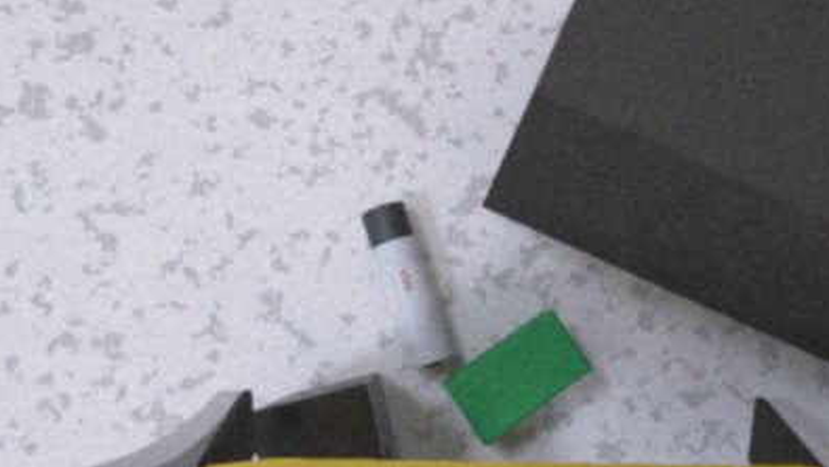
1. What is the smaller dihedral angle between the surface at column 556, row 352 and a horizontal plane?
0°
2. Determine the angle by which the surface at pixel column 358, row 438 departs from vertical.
90°
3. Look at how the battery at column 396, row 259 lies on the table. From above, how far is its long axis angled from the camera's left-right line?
72°
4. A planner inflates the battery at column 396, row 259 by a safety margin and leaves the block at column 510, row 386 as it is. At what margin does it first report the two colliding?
5 mm
